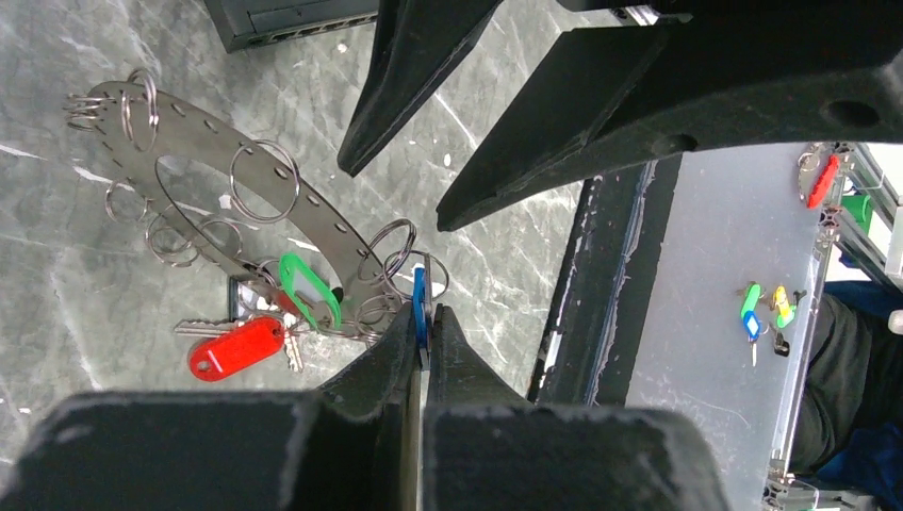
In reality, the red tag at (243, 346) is 20 millimeters wide.
